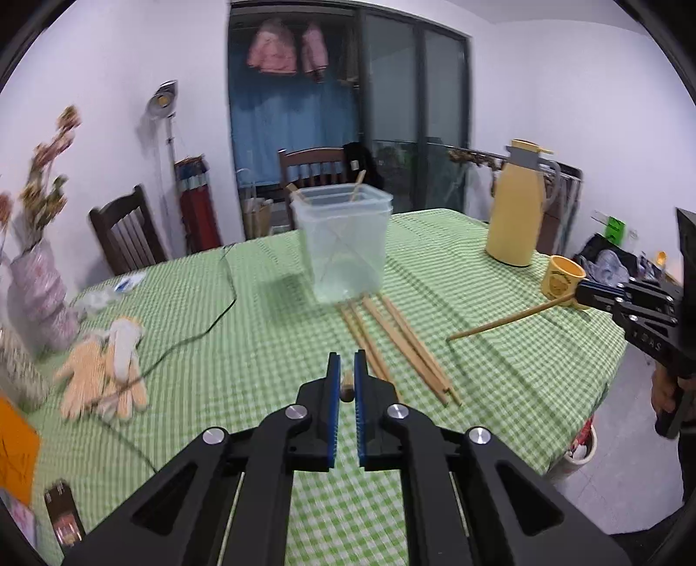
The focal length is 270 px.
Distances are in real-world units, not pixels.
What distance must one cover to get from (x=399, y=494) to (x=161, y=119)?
201.6 centimetres

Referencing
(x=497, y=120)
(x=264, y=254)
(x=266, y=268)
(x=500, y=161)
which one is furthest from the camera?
(x=497, y=120)

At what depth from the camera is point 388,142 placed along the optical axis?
7.129 ft

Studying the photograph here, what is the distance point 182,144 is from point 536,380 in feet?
6.646

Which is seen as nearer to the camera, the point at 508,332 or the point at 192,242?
the point at 508,332

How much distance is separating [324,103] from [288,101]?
448 millimetres

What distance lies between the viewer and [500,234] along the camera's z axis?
0.571m

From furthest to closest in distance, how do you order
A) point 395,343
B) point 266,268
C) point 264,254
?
1. point 264,254
2. point 266,268
3. point 395,343

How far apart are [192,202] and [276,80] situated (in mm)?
2075

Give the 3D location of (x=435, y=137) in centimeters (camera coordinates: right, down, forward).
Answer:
(90.7, -156.8, 224.9)

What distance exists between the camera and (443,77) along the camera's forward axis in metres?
1.873

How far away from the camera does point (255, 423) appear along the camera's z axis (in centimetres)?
27.4

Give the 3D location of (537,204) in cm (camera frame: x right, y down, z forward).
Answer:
(45.3, -20.9, 48.4)

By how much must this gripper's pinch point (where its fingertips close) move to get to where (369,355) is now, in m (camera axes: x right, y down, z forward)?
(0.035, 0.050, 0.232)

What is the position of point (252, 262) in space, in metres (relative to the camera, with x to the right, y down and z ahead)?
(-0.224, -0.075, 0.617)

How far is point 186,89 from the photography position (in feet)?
3.768

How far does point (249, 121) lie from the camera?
250.8 centimetres

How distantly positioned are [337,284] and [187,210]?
1516 mm

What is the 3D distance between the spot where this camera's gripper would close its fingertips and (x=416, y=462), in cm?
7.7

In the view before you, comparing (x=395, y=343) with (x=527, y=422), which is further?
(x=395, y=343)

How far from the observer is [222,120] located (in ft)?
4.731

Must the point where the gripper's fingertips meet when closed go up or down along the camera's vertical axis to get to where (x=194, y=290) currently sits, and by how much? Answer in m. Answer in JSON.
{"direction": "up", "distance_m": 0.041}

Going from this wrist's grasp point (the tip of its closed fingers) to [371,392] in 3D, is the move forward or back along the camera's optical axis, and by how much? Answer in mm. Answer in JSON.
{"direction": "back", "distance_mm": 38}

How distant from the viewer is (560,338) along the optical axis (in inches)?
13.87

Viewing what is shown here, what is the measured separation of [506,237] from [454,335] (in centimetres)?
35.2

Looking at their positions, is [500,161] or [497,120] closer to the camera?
[500,161]

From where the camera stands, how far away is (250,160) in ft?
9.118
